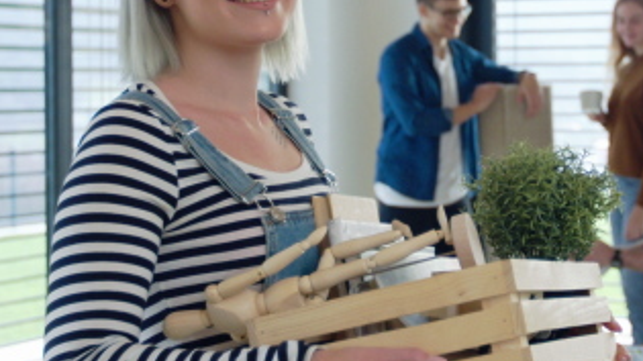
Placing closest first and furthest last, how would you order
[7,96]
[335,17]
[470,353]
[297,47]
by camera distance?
[470,353]
[297,47]
[7,96]
[335,17]

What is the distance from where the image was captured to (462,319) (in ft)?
2.89

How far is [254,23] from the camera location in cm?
106

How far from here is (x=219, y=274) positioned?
1.02 m

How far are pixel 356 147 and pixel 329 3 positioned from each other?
69 cm

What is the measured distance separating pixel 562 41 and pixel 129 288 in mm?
4559

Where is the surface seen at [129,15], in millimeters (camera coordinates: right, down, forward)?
(-180, -156, 1108)

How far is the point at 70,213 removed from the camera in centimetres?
93

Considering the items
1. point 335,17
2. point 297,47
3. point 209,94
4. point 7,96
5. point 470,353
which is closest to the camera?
point 470,353

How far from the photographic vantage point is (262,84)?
4989 millimetres

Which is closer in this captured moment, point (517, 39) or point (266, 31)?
point (266, 31)

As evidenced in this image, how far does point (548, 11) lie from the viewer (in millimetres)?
5265

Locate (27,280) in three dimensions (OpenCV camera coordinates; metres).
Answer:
(-0.99, 0.34, 4.08)

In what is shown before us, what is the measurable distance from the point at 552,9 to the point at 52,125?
2.36 meters

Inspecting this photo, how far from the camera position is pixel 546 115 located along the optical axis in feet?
14.5

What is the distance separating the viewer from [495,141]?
4575 millimetres

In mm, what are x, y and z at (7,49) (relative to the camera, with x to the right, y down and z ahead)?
(-1037, -436, 3952)

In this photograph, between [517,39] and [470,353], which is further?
[517,39]

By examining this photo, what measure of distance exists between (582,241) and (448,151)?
358 centimetres

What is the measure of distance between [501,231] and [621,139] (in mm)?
3502

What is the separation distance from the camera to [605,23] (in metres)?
5.12

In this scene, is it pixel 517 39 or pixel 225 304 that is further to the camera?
pixel 517 39

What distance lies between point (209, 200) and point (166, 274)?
0.07m
